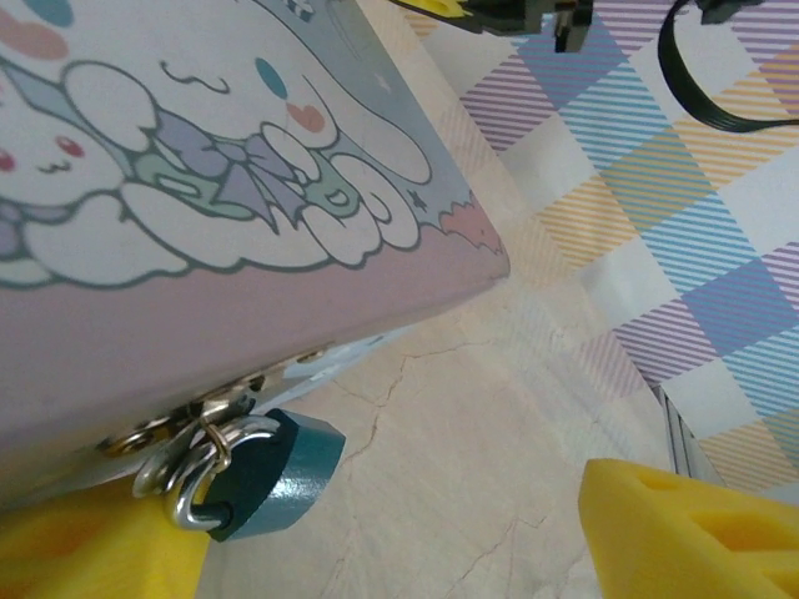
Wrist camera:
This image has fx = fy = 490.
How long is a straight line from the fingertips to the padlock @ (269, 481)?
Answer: approximately 2.4cm
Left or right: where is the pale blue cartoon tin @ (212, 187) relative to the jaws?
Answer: left
